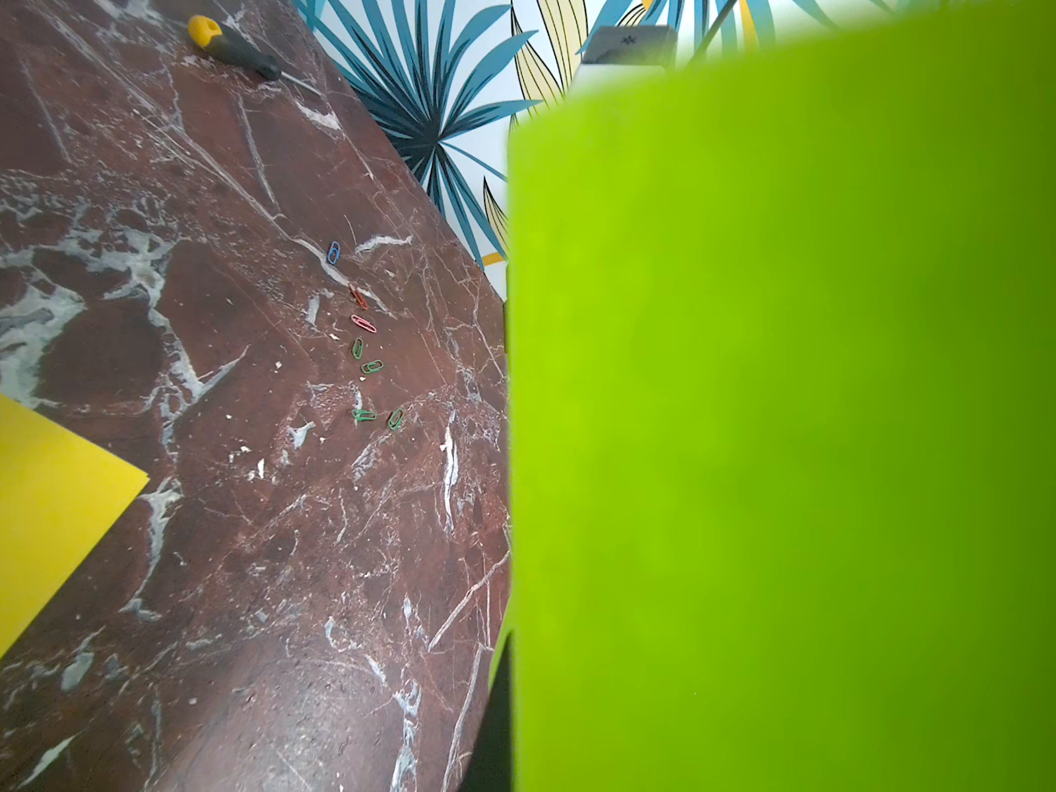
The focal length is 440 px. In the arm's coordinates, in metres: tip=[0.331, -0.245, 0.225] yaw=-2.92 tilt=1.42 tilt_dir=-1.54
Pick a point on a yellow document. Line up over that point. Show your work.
Yellow document: at (12, 493)
Where the gripper would land: (120, 783)
Error right in the picture ≈ -0.093 m
Error up in the picture ≈ 0.077 m
Picture right, in the arm's axes = (cos(yaw), sin(yaw)) = (cos(-2.92), sin(-2.92)) = (-0.976, -0.220)
Picture up, in the arm's axes = (-sin(yaw), cos(yaw)) = (0.220, -0.976)
Move = error right × picture right + error up × picture up = -0.093 × (-0.976, -0.220) + 0.077 × (0.220, -0.976) = (0.108, -0.055) m
New position = tip + move = (0.331, -0.245) + (0.108, -0.055) = (0.439, -0.300) m
Length of the move = √(0.108² + (-0.055)²) = 0.121 m
Lined up already (within 0.02 m)? 0.121 ≥ 0.02, so no
